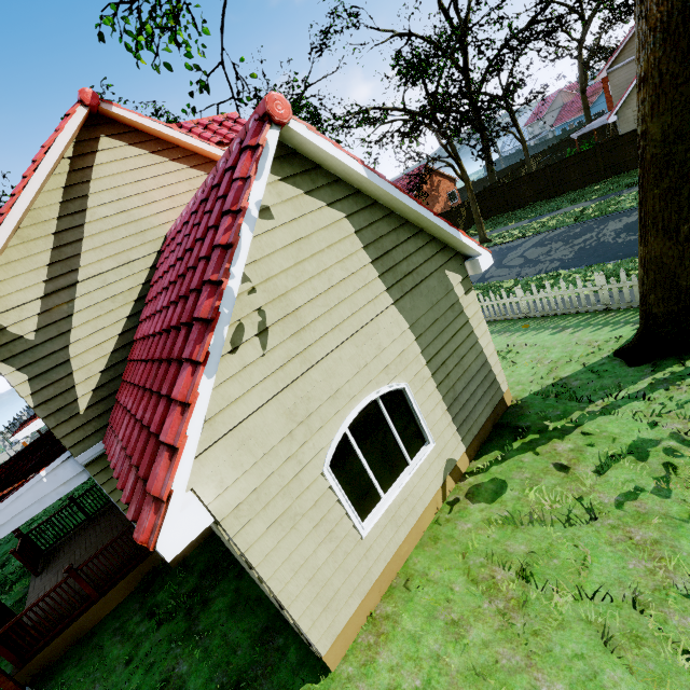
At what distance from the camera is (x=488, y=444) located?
6.91 meters

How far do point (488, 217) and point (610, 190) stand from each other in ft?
31.6

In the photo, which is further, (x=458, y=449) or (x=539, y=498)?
(x=458, y=449)

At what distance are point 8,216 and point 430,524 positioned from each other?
930cm

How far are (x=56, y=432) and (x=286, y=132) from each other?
277 inches

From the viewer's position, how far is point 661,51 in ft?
17.2

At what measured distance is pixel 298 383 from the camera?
4.43 meters

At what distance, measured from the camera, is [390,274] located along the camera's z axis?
5.55 metres

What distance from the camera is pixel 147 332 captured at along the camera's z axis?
6.18 meters

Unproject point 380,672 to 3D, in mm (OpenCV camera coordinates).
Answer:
(442, 4131, 4355)

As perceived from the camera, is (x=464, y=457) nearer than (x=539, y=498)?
No

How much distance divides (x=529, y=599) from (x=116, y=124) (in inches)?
446

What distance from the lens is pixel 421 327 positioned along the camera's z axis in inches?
233

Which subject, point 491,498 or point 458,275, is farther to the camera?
point 458,275

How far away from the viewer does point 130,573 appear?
25.9 feet

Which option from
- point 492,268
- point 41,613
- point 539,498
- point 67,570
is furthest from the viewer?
point 492,268

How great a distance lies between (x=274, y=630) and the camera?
5508 millimetres

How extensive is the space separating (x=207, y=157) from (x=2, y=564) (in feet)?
51.5

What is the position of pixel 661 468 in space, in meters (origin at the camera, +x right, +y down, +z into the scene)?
(4.59, 1.79, 5.01)

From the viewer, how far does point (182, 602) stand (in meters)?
6.84

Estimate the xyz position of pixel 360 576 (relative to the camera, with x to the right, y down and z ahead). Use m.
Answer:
(0.22, 3.29, 4.91)

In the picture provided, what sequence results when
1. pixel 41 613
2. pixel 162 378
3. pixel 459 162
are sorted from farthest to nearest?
pixel 459 162 > pixel 41 613 > pixel 162 378

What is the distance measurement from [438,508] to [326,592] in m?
2.45
